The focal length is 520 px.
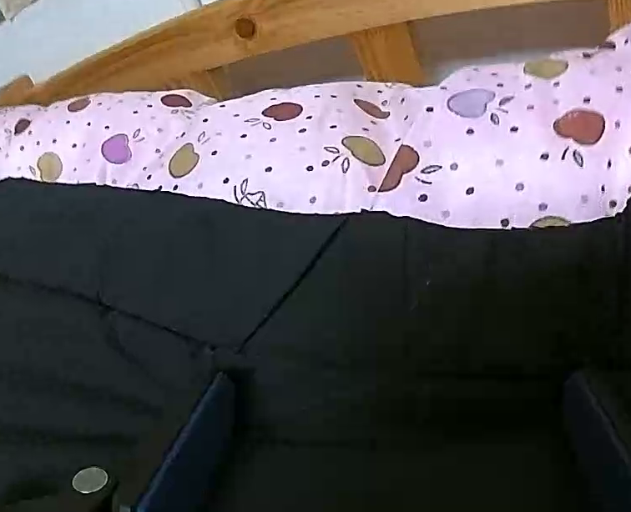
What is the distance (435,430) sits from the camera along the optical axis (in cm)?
11.0

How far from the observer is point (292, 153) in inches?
7.36

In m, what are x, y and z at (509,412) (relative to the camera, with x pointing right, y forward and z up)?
(0.043, 0.107, -0.036)

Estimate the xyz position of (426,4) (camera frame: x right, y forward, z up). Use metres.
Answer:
(0.072, 0.316, 0.172)

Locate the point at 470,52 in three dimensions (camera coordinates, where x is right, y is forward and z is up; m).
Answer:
(0.110, 0.343, 0.149)

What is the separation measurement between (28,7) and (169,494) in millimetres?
652

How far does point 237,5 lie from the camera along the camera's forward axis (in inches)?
14.77

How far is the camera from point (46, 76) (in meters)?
0.598

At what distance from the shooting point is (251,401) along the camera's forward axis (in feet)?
0.412

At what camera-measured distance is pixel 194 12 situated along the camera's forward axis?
403 mm

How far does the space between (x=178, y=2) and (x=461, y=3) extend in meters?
0.293

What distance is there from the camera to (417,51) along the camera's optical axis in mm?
354

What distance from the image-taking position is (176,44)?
420 mm

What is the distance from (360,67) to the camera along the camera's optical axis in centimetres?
38.3
